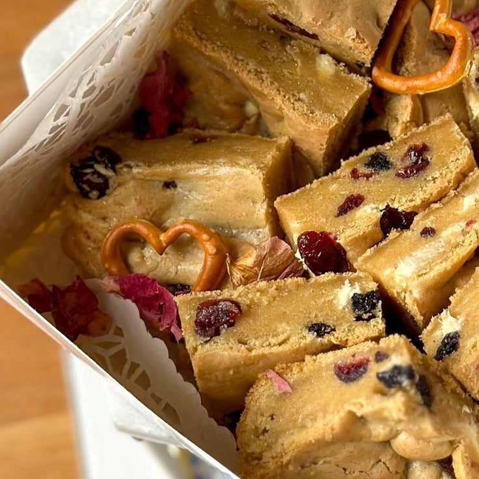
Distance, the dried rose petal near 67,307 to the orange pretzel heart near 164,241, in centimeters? 3.0
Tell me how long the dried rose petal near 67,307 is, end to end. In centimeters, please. 2.5
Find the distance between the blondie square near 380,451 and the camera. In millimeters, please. 472
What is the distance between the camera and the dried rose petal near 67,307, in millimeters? 487
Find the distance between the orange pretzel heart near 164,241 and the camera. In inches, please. 19.3
